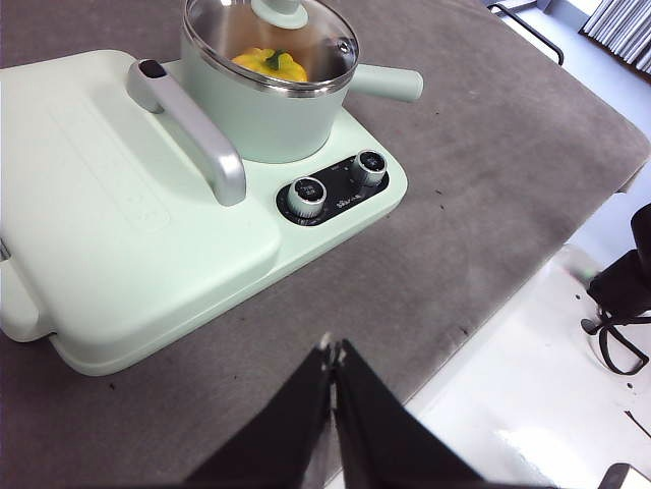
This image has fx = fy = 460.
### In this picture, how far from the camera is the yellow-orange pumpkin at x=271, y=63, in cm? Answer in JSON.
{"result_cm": 41.9}

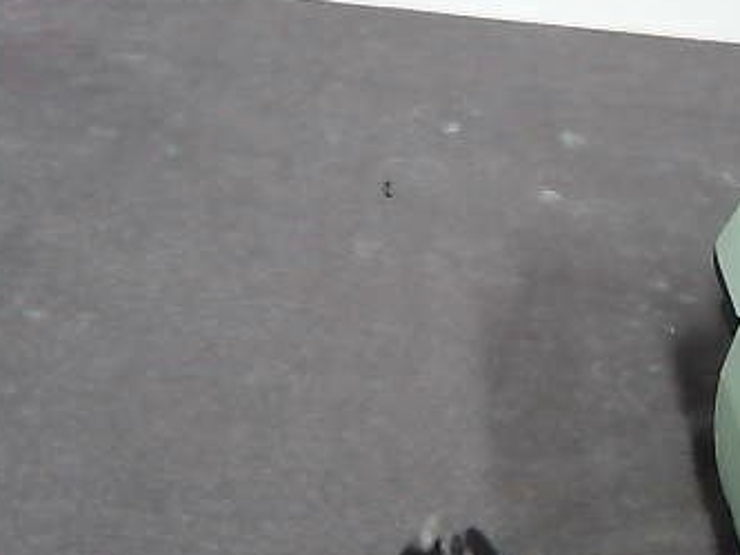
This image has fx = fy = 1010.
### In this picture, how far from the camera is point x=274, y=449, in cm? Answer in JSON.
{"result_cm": 30.7}

